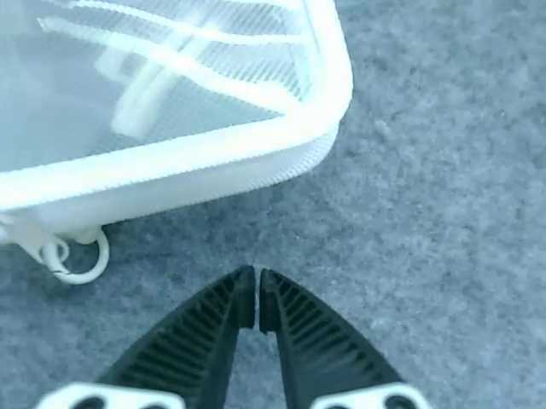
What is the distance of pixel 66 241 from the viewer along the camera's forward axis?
140 mm

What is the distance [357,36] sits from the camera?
5.85 inches

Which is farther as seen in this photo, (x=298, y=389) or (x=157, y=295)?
(x=157, y=295)

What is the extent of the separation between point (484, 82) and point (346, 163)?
0.202 ft

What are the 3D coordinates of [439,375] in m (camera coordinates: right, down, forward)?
(0.053, 0.058, 0.131)

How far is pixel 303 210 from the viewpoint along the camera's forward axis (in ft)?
0.456

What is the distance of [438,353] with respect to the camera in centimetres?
13.2

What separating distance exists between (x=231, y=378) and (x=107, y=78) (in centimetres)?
11.1

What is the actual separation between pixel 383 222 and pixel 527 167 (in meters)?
0.057

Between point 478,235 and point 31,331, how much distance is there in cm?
16.1

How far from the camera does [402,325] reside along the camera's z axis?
5.25 inches

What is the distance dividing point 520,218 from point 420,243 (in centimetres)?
3.8

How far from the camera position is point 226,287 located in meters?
0.115

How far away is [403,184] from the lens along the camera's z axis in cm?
14.0

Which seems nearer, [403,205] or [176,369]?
[176,369]

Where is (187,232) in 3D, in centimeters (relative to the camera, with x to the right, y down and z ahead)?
(-3.5, 1.0, 13.8)

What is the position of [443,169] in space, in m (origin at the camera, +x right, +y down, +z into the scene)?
(0.058, -0.013, 0.141)

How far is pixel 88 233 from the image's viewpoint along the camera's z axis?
0.138 m

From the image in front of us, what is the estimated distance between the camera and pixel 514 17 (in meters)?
0.150

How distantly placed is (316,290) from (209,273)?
0.038 meters
